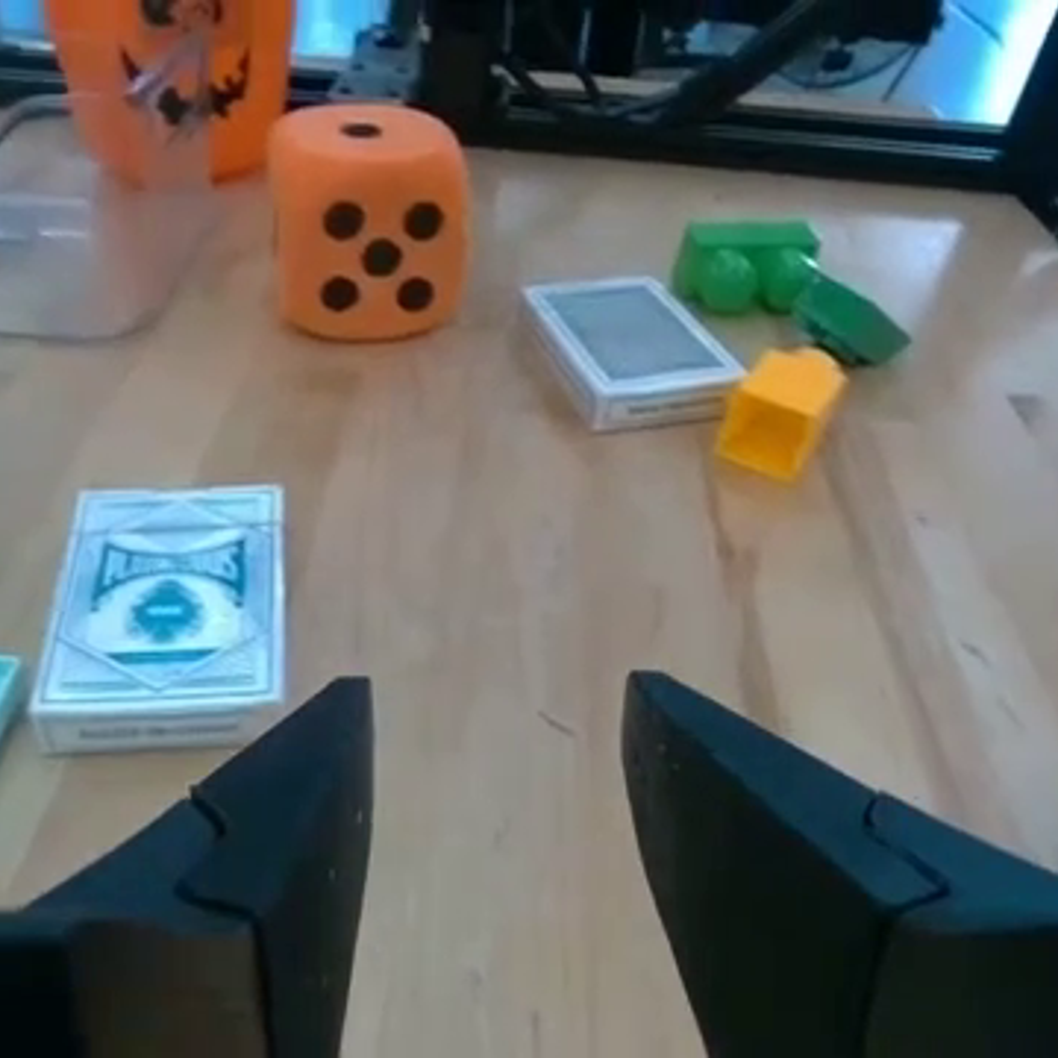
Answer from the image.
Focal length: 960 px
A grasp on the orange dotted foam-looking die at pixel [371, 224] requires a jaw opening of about eighty millimetres.
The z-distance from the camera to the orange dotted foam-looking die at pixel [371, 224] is three hundred eighty-five millimetres.
